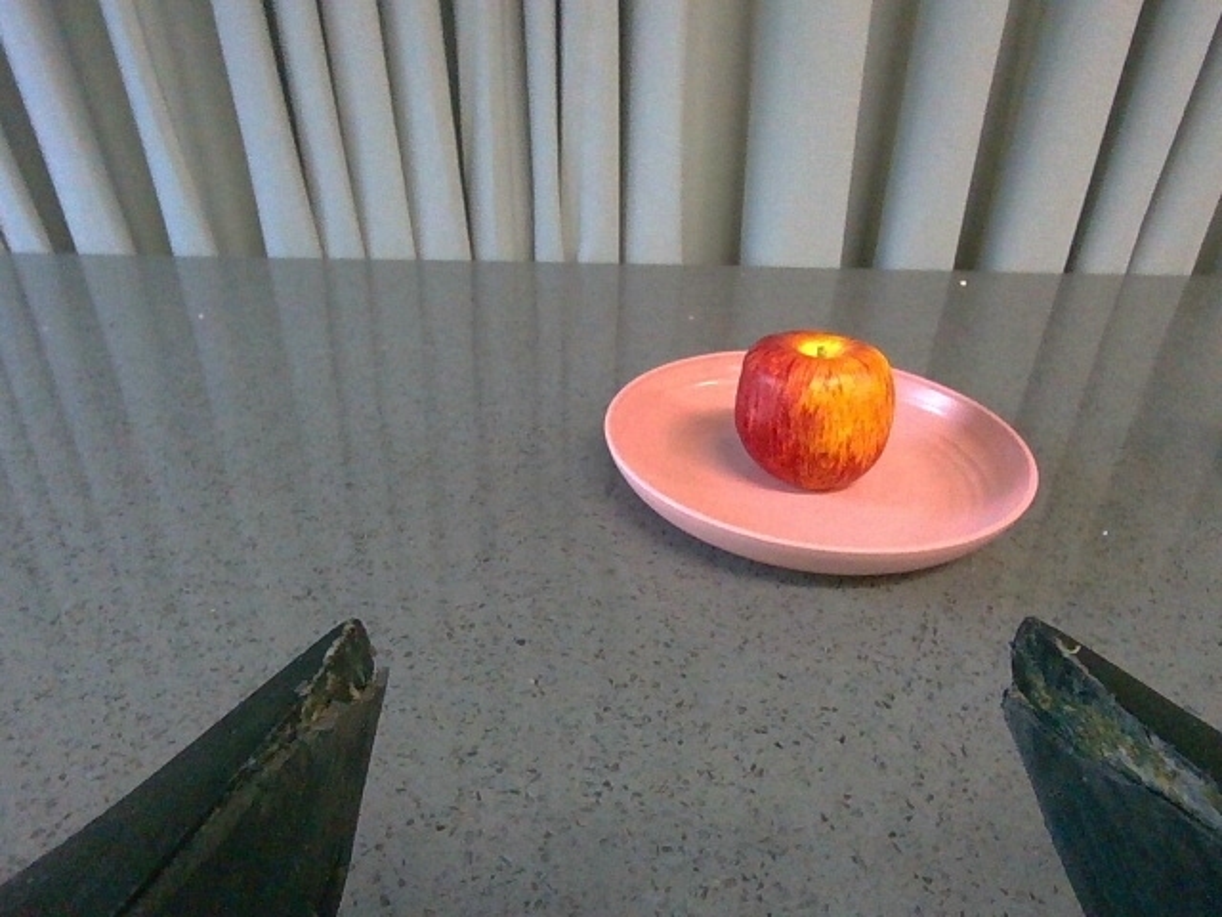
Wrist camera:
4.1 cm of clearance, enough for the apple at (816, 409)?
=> No
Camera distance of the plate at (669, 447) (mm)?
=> 379 mm
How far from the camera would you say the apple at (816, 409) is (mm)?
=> 318 mm
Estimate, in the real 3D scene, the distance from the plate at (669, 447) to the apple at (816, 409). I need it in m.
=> 0.085 m
